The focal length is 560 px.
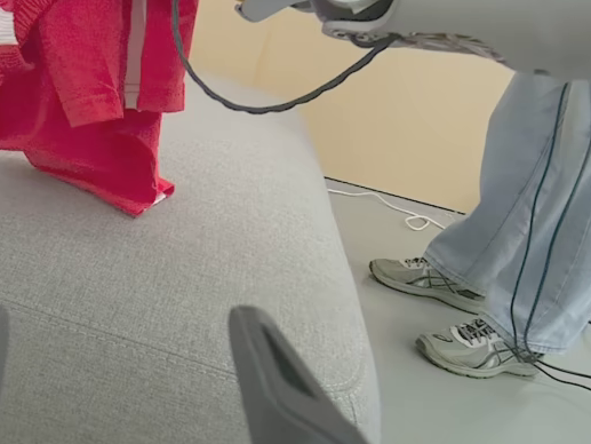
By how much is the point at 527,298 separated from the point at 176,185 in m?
0.89

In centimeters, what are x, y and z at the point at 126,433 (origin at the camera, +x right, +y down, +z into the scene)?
(-10.0, 13.0, 32.1)

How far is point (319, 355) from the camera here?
381 mm

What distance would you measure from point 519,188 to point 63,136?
1025mm

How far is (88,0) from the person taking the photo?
0.32m

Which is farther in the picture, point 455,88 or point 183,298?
point 455,88

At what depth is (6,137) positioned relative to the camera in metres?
0.37

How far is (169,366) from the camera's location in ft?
1.09

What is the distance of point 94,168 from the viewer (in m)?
0.41

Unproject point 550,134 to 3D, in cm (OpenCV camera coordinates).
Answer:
(44.2, -15.1, 118.1)

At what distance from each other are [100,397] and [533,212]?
1.03m

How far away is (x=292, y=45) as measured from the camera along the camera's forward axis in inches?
77.56

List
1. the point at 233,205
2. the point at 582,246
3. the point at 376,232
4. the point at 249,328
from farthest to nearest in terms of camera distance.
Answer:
1. the point at 376,232
2. the point at 582,246
3. the point at 233,205
4. the point at 249,328

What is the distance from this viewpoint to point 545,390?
47.84 inches

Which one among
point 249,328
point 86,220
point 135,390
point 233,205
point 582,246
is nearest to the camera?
point 249,328

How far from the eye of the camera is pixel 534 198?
46.74 inches

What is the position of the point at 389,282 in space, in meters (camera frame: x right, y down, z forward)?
(0.215, 0.148, 1.446)

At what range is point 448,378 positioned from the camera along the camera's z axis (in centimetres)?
113.2

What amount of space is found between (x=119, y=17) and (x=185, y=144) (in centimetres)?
29.1

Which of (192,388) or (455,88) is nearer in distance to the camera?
(192,388)

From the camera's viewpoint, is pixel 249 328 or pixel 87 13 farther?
pixel 87 13

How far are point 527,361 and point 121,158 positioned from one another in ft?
3.52

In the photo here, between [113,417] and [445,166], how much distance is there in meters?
2.00
